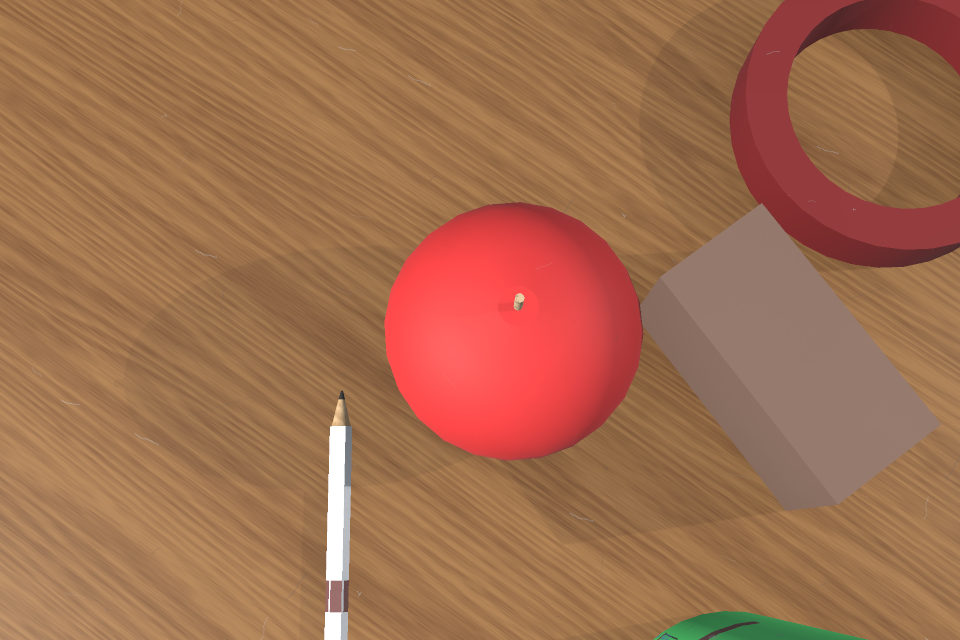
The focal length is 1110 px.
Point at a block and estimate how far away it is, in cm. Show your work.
Position in the image: (783, 365)
Endpoints: (695, 251), (871, 477)
Span in pixels = √((871 − 695)² + (477 − 251)²) = 286 px
Real span ≈ 8.3 cm
Distance from the camera = focal length × real span / span in pixels = 1110 × 8.3 / 286 = 32.2 cm
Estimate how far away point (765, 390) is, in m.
0.325
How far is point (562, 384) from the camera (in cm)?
31.2
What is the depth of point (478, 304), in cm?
31.1
